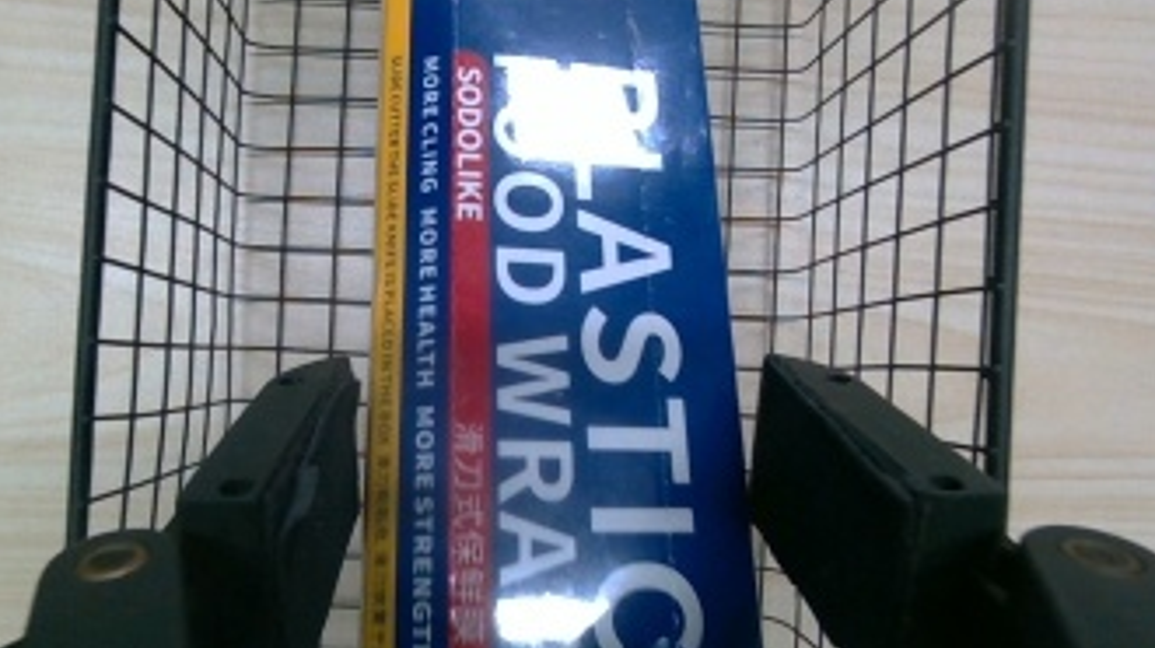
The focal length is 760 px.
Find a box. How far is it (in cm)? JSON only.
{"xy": [561, 646], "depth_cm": 7.8}
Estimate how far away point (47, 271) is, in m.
0.195
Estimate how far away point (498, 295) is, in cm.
8.9
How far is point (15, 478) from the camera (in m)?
0.194
